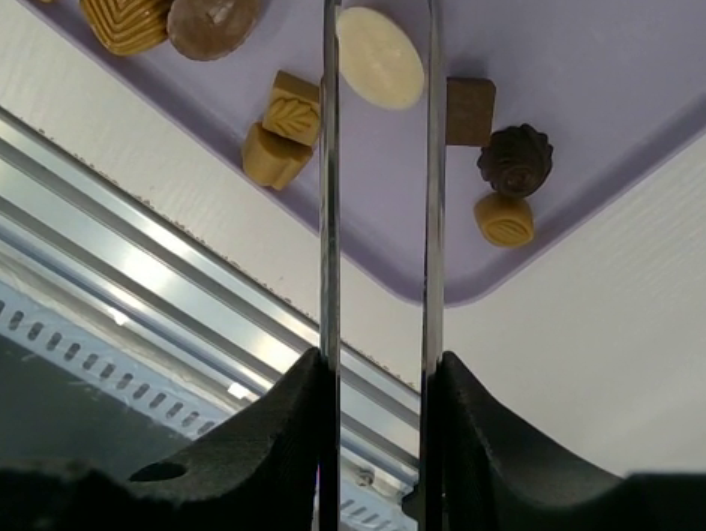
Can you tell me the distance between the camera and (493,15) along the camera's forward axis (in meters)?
0.21

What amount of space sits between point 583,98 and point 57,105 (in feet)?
0.71

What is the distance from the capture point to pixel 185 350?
32.9cm

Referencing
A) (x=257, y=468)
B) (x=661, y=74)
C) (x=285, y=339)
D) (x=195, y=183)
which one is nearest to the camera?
(x=257, y=468)

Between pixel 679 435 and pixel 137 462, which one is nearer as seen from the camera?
pixel 679 435

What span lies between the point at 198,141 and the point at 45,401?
221mm

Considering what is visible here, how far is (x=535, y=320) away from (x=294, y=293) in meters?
0.12

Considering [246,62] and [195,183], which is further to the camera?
[195,183]

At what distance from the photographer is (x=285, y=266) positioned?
28.9cm

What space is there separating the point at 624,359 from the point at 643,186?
101mm

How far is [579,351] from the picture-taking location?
11.70 inches

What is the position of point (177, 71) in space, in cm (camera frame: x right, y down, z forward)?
(-6.9, -7.6, 23.8)

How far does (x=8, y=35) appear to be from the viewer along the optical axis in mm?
242

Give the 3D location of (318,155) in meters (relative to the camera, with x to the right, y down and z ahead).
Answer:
(-0.014, -0.046, 0.252)

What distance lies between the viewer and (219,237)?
0.935 ft

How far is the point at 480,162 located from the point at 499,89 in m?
0.03

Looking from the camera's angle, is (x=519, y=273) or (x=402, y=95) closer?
(x=402, y=95)

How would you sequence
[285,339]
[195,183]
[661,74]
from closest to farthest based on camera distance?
[661,74]
[195,183]
[285,339]

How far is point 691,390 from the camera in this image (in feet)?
0.99

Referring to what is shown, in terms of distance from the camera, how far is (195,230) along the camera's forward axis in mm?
285

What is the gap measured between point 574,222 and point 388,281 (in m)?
0.09

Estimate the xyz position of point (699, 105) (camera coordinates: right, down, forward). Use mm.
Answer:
(132, -61, 217)

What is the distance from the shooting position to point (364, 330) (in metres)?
0.31
